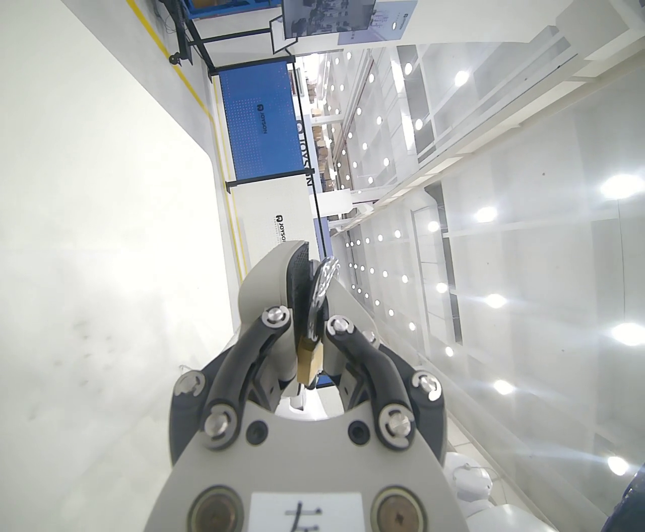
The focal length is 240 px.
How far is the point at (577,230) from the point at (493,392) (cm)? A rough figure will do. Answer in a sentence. The distance from the point at (577,230) to the point at (493,392) is 315 cm.
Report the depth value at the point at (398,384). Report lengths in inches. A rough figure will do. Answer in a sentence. From where the picture was taken, the point at (398,384) is about 3 in away.
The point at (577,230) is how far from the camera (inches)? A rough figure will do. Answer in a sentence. Relative to the camera, the point at (577,230) sits at a depth of 114 in.
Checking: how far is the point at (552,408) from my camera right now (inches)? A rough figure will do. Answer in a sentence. The point at (552,408) is at a depth of 131 in.
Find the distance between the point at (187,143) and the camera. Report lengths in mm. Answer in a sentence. The camera is separated from the point at (187,143) by 487 mm.
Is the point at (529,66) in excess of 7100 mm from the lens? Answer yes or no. no
